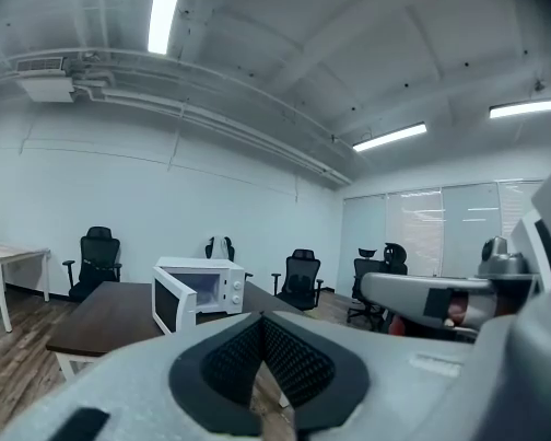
<question>Can you tell how far the microwave is from the camera? If it isn't there, say "can't see it".</question>
<answer>0.86 meters.</answer>
<question>What's the camera depth reading for point (113,232)?</question>
<answer>1.58 meters.</answer>
<question>Distance from point (294,236) to point (308,236)?</question>
<answer>0.42 meters.</answer>
